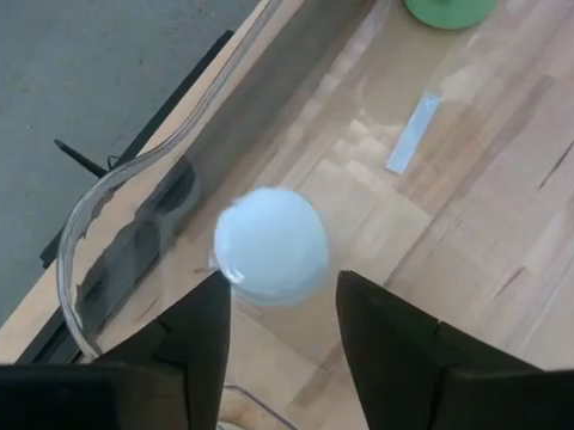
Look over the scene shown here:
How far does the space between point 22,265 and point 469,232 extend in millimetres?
1164

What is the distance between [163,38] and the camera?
3.579 feet

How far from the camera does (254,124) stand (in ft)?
0.653

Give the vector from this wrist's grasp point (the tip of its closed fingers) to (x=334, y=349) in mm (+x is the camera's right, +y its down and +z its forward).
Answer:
(21, 45, 79)

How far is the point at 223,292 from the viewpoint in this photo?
0.291ft

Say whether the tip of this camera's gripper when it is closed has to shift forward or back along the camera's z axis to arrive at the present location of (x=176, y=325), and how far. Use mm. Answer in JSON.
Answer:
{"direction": "back", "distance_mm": 41}

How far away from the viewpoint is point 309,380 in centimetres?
18.7

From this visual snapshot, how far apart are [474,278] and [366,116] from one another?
95 millimetres

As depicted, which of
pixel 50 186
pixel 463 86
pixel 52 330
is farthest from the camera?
pixel 50 186

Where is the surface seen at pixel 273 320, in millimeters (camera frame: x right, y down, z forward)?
(-7, 52, 191)

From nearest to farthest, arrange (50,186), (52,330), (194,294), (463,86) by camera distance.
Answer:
(194,294), (52,330), (463,86), (50,186)

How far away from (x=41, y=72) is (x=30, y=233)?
476mm

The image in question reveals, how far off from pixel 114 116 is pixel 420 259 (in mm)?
1075

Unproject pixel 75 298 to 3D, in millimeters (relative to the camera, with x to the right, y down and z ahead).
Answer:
(-105, 41, 184)

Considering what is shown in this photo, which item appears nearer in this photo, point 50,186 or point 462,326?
point 462,326

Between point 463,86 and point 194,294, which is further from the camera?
point 463,86

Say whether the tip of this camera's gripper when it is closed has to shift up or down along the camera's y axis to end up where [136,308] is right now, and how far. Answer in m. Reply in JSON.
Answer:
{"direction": "down", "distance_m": 0.028}

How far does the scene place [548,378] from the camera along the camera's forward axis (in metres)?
0.044

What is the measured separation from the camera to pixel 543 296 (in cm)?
18.9

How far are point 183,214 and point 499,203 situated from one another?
0.156 m

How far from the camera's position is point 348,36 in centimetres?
20.7

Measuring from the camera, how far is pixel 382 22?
0.682 ft

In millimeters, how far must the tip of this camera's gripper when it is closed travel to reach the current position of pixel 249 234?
22

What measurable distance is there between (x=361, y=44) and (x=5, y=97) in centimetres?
125.5

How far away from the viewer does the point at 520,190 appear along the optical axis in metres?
0.195

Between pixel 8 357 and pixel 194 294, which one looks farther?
pixel 8 357

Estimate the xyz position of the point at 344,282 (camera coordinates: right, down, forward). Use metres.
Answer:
(0.015, 0.018, 0.103)
